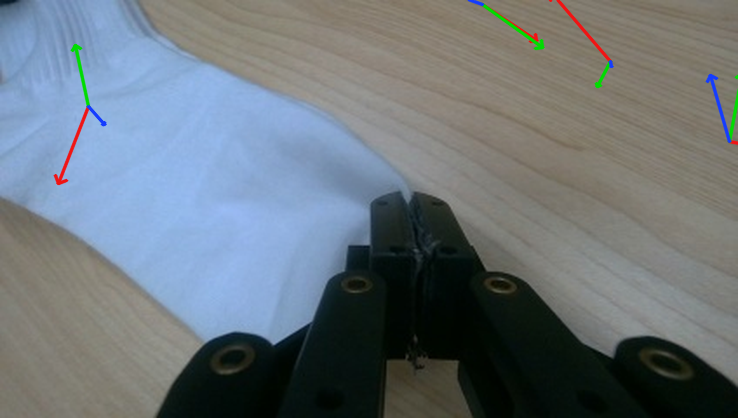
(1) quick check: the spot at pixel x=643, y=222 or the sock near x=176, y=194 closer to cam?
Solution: The spot at pixel x=643, y=222.
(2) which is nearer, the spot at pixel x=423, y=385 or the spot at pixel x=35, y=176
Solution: The spot at pixel x=423, y=385.
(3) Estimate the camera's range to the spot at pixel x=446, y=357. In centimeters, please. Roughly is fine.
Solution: 8 cm.
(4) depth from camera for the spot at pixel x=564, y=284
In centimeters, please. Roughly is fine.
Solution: 12 cm.
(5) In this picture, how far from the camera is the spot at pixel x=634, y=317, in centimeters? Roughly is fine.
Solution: 12 cm.
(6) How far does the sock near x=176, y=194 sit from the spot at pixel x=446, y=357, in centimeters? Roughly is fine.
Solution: 12 cm.
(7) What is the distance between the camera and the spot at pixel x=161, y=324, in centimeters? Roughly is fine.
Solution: 13 cm.
